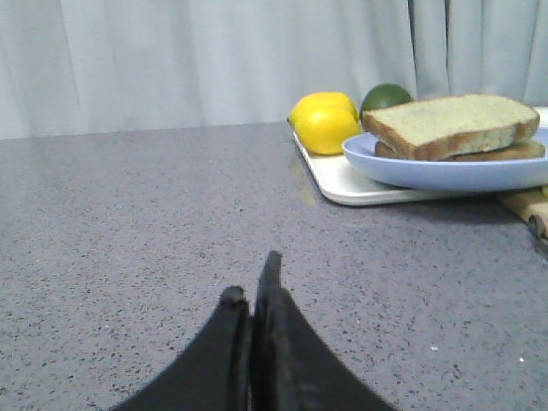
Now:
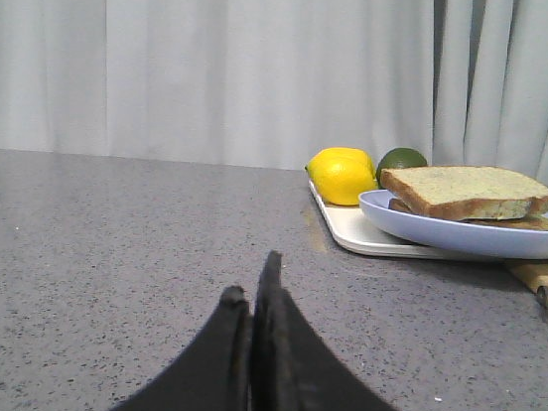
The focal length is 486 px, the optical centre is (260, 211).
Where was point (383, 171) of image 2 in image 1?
[365, 114]
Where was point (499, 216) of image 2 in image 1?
[485, 148]
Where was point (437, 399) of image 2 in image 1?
[433, 348]
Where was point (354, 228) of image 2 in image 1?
[342, 179]
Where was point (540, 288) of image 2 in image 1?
[531, 218]
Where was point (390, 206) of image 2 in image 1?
[376, 151]
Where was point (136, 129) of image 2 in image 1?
[110, 101]
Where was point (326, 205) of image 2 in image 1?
[311, 156]
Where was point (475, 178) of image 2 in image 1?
[458, 111]
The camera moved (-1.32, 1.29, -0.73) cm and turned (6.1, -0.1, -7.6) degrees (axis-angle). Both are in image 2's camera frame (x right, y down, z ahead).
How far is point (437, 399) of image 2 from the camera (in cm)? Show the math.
Match in image 1: (433, 348)
Lens distortion: small
With the camera's turn undone = (433, 348) rotated by (-6.1, 0.1, 7.6) degrees = (417, 429)
Shift in y = 429 - 399 = 30 px
Pixels from centre = 429 - 211 = 218 px
Depth = (focal length × move down - pixels from centre × move ahead) / shift = (486 × 1.29 - 218 × (-0.73)) / 30 = (626.94 - (-159.14)) / 30 = 786.08 / 30 = 26.2 cm
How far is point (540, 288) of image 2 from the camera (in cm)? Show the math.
Match in image 1: (531, 218)
Lens distortion: small
With the camera's turn undone = (531, 218) rotated by (-6.1, 0.1, 7.6) degrees = (528, 306)
Shift in y = 306 - 288 = 18 px
Pixels from centre = 306 - 211 = 95 px
Depth = (focal length × move down - pixels from centre × move ahead) / shift = (486 × 1.29 - 95 × (-0.73)) / 18 = (626.94 - (-69.35)) / 18 = 696.29 / 18 = 38.7 cm
